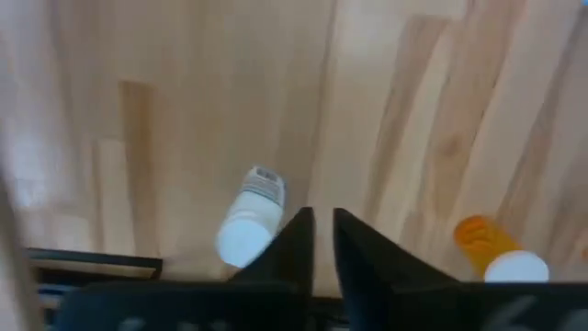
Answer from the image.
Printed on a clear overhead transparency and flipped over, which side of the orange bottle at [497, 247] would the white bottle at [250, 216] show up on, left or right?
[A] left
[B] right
[B]

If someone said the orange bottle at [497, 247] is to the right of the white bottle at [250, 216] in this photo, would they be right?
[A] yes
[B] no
[A]

